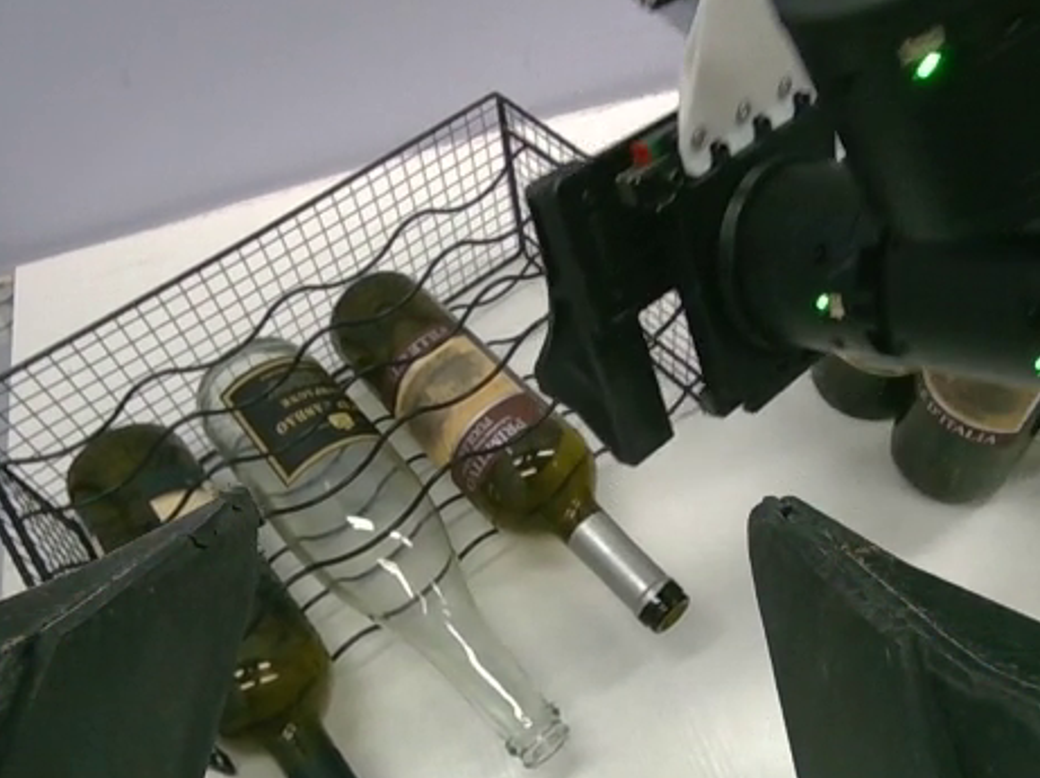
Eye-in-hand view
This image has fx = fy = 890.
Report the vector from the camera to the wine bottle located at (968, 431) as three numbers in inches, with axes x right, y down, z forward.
(9.1, 0.6, 18.8)
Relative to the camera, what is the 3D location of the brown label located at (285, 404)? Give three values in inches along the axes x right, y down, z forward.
(-5.9, 0.0, 20.0)
